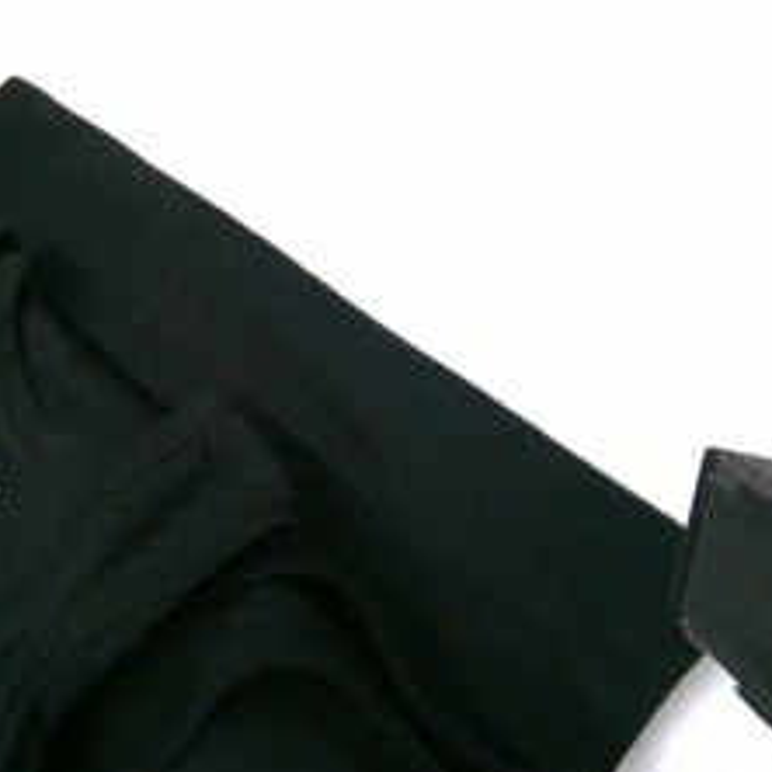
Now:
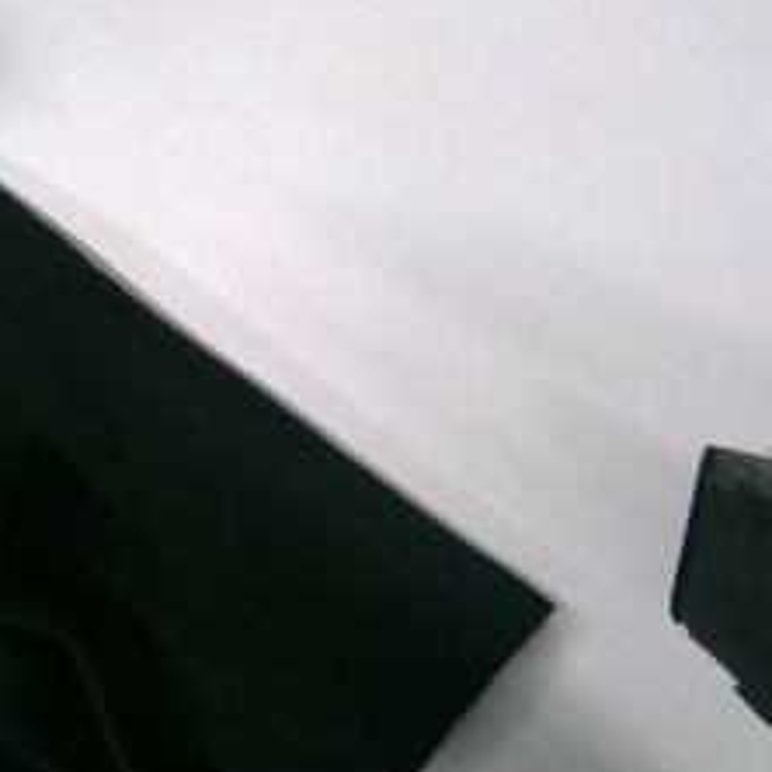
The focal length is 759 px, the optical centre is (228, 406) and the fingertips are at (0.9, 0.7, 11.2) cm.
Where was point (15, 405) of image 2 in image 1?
[243, 393]
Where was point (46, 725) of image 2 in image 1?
[344, 656]
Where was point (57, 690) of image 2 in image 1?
[345, 629]
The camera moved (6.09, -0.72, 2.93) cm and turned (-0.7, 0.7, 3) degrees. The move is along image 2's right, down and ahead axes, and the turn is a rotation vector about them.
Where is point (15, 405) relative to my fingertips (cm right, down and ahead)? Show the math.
Same point in image 1: (243, 393)
Lens distortion: small
Corrected for the turn = (243, 393) rotated by (0.7, -0.7, -3) degrees = (233, 383)
Shift in x = 233 - 15 = 218 px
Pixels from centre = 233 - 228 = 5 px
Depth = (focal length * move right - pixels from centre * move ahead) / shift = (759 * 6.09 - 5 * 2.93) / 218 = (4622.31 - 14.65) / 218 = 4607.66 / 218 = 21.1 cm
Right of the camera = (x - centre x) * depth / focal length = (15 - 228) * 21.1 / 759 = -5.9 cm
Down from the camera = (y - centre y) * depth / focal length = (405 - 406) * 21.1 / 759 = 0.0 cm
From the fingertips = (right, down, depth) - fingertips = (-5.9, 0.0, 21.1) - (0.9, 0.7, 11.2) = (-6.8, -0.7, 9.9) cm
Between the fingers? no
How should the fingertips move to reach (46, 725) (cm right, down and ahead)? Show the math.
Same point in image 1: (344, 656)
Lens distortion: small
Corrected for the turn = (344, 656) rotated by (0.7, -0.7, -3) degrees = (347, 639)
Shift in x = 347 - 46 = 301 px
Pixels from centre = 347 - 228 = 119 px
Depth = (focal length * move right - pixels from centre * move ahead) / shift = (759 * 6.09 - 119 * 2.93) / 301 = (4622.31 - 348.67) / 301 = 4273.64 / 301 = 14.2 cm
Right of the camera = (x - centre x) * depth / focal length = (46 - 228) * 14.2 / 759 = -3.4 cm
Down from the camera = (y - centre y) * depth / focal length = (725 - 406) * 14.2 / 759 = 6.0 cm
From the fingertips = (right, down, depth) - fingertips = (-3.4, 6.0, 14.2) - (0.9, 0.7, 11.2) = (-4.3, 5.3, 3.0) cm
Between the fingers? no
